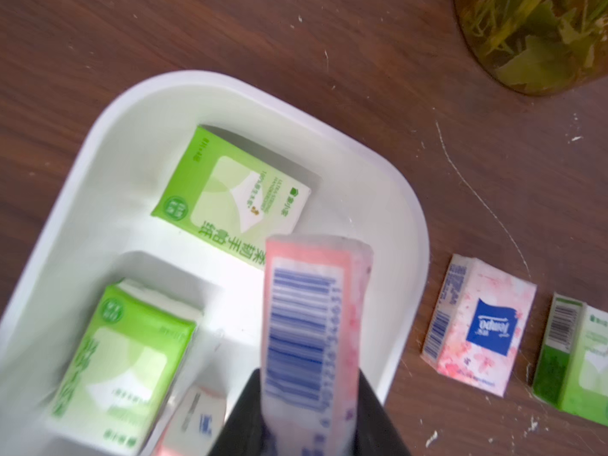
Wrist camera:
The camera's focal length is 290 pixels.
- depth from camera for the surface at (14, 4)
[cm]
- 17.2 cm
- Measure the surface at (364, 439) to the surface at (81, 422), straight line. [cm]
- 16.2 cm
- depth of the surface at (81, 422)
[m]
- 0.149 m
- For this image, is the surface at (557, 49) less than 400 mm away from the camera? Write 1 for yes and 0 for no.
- 1
